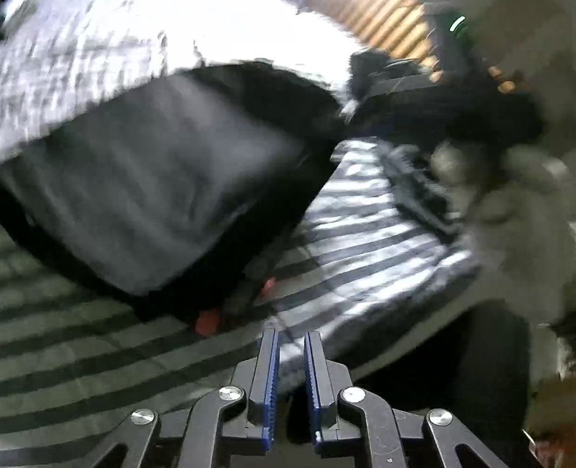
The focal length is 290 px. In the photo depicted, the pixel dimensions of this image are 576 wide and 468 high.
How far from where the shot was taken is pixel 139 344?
0.485ft

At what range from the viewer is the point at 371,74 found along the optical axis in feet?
1.58

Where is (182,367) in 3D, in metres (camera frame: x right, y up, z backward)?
(-0.065, -0.080, -0.153)

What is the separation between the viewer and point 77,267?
0.15m

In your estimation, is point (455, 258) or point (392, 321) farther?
point (455, 258)

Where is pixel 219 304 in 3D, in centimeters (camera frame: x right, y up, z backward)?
(-4.5, -4.5, -18.0)

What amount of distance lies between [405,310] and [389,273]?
1.78 inches

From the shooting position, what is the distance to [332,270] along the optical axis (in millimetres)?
255

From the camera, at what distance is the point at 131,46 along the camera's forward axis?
0.949 ft

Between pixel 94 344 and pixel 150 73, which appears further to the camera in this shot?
pixel 150 73

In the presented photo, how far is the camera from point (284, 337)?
0.630ft

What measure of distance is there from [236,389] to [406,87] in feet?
0.71

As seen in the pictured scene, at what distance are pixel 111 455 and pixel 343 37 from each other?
108.0 centimetres

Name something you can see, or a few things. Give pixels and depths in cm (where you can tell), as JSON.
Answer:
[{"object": "orange tag", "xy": [208, 320], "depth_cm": 17.3}, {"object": "large black garment", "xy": [160, 179]}, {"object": "striped bedcover", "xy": [58, 364], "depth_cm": 11.5}, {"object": "pale sleeve", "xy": [517, 234]}]

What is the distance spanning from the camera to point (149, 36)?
318mm

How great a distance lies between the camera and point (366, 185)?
0.35 meters

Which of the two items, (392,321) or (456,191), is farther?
(392,321)

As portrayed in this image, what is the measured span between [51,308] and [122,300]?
5.1cm
